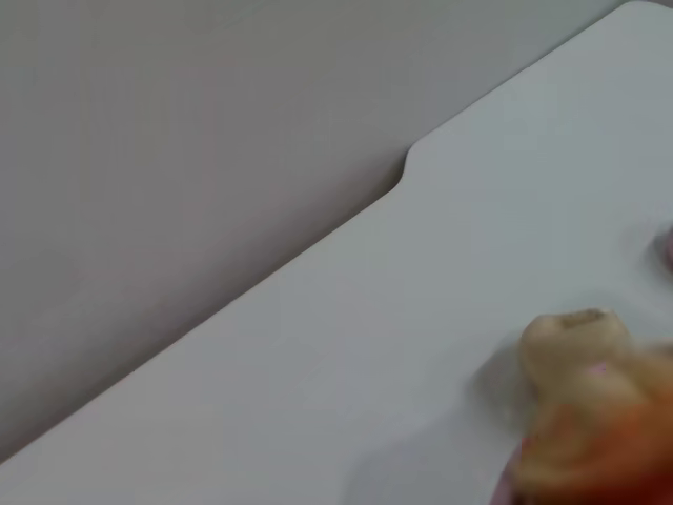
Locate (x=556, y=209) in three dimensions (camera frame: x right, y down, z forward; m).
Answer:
(0.160, -0.032, 0.454)

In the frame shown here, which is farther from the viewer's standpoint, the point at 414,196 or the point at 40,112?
the point at 414,196

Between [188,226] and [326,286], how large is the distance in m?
0.094

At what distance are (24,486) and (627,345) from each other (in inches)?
11.80

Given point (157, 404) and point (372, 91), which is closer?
point (157, 404)

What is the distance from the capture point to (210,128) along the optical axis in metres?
0.333

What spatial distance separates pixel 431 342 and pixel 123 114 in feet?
0.678

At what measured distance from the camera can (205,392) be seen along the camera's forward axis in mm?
346

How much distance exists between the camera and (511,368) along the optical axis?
0.360 meters

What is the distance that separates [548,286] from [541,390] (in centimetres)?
9.1

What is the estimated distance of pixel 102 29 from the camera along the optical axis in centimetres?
26.0

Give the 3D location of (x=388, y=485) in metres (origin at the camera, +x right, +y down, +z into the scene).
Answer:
(0.029, 0.112, 0.313)

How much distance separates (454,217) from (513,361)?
0.396 ft

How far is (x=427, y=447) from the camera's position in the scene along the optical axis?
327 mm

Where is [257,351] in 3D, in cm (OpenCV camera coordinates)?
(-4.1, 5.5, 36.4)

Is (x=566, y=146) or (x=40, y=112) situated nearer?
(x=40, y=112)

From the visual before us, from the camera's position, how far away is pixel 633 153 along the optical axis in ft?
1.644

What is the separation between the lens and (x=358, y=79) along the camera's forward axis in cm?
40.5

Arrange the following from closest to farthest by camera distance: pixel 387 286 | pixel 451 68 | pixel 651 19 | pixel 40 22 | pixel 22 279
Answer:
pixel 40 22, pixel 22 279, pixel 387 286, pixel 451 68, pixel 651 19

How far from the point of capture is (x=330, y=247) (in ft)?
1.388

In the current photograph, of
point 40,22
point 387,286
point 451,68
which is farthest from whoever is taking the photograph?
point 451,68

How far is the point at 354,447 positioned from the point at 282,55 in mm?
209

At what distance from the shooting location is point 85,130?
0.914 ft
